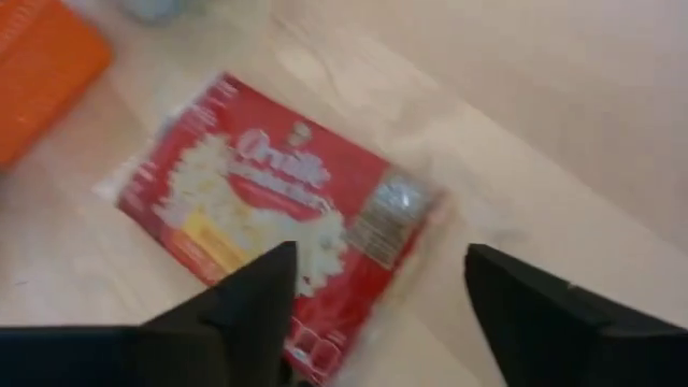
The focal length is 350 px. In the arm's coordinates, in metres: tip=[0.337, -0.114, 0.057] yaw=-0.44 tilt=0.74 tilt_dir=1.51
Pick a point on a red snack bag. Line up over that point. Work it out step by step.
Red snack bag: pixel (249, 181)
Spot straight below the gripper: (407, 271)
Offset right in the picture ≈ -0.073 m
Offset up in the picture ≈ 0.044 m
Picture right, in the arm's axes = (cos(yaw), sin(yaw)) = (cos(-0.44), sin(-0.44)) = (0.905, -0.426)
Picture up, in the arm's axes = (-sin(yaw), cos(yaw)) = (0.426, 0.905)
Move = offset right × picture right + offset up × picture up = -0.073 × (0.905, -0.426) + 0.044 × (0.426, 0.905) = (-0.047, 0.071) m
Target = tip + move = (0.337, -0.114) + (-0.047, 0.071) = (0.290, -0.043) m
Distance to move = √((-0.047)² + 0.071²) = 0.085 m
Lined up already (within 0.02 m)? 0.085 ≥ 0.02, so no
